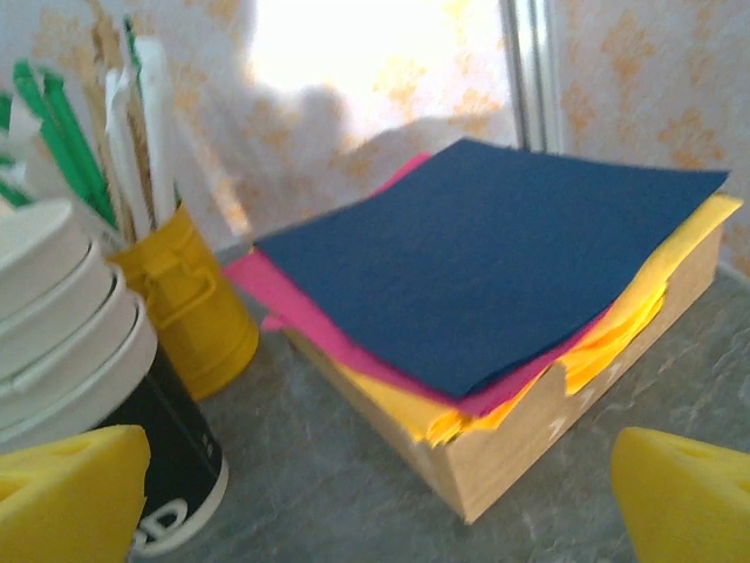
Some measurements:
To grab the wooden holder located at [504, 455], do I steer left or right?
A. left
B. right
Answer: B
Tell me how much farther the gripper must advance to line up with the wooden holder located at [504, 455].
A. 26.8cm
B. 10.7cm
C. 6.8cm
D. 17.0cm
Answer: C
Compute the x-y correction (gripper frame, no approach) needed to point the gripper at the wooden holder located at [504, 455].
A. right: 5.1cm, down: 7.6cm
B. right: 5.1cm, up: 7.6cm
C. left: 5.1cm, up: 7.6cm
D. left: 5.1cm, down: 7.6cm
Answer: A
